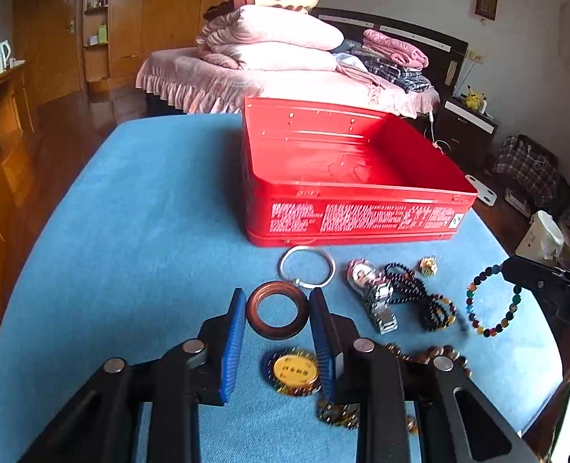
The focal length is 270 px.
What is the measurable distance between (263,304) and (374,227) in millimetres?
123

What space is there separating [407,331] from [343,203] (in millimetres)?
117

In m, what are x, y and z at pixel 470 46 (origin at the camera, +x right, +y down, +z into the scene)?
(1.671, -1.622, 1.505)

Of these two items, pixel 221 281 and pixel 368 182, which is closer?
pixel 221 281

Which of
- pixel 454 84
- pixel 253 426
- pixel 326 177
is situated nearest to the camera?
pixel 253 426

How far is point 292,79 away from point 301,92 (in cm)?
8.6

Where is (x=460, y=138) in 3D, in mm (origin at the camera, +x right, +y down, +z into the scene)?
(1420, -737, 1714)

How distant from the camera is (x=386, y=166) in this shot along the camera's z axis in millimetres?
383

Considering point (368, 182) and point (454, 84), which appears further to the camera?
point (454, 84)

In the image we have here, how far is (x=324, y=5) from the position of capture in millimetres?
2324

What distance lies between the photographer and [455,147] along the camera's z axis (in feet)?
5.849

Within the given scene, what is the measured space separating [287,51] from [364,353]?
130.3cm

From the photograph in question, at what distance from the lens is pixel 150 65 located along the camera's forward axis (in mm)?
1591

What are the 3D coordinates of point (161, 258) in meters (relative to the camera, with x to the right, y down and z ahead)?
(-0.105, 0.023, 0.210)

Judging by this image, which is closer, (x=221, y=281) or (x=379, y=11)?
(x=221, y=281)

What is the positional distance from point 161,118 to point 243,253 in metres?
0.354

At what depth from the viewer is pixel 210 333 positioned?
0.089 meters

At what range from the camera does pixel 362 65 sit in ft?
4.706

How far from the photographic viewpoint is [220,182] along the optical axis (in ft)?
0.977

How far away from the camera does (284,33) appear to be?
37.91 inches

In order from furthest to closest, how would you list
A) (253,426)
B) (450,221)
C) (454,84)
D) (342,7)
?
(342,7), (454,84), (450,221), (253,426)

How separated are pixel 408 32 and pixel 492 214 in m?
1.867

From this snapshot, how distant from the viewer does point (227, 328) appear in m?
0.091
